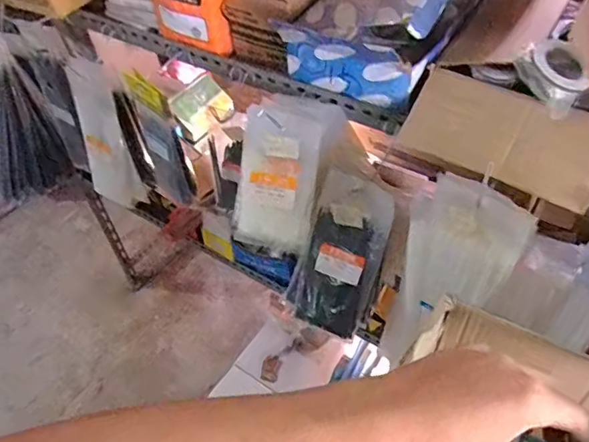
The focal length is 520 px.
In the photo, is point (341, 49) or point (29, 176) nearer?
point (341, 49)

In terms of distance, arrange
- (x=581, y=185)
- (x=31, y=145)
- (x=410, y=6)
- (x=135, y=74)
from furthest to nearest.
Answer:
(x=31, y=145) → (x=135, y=74) → (x=410, y=6) → (x=581, y=185)

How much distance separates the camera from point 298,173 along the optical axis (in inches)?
25.56

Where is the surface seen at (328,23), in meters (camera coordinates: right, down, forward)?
(0.043, -0.247, 0.644)

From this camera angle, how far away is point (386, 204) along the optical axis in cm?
63.9

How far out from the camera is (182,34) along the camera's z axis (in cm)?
75.4

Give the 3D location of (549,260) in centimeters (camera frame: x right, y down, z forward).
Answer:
(26.4, 4.1, 53.4)

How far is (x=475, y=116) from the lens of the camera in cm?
58.8

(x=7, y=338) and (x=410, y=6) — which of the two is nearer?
(x=410, y=6)

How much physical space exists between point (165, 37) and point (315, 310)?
46.5 centimetres

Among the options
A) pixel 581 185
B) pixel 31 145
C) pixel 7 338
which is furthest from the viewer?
pixel 7 338

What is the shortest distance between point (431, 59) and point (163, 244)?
4.724 feet

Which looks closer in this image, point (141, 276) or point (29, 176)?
point (29, 176)

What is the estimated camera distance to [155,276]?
5.978 ft

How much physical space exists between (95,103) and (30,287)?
1124mm

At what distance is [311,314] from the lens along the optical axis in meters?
0.700

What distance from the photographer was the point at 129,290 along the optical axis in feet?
5.943

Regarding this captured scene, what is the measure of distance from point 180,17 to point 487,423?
64.6cm

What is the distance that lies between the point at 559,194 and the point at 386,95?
0.226 meters

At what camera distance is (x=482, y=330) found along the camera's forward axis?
1.541ft

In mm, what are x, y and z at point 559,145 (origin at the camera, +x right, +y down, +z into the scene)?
(273, -77, 531)

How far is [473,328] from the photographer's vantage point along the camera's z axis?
0.471 metres

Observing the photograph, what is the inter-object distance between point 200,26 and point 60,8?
33.7 cm
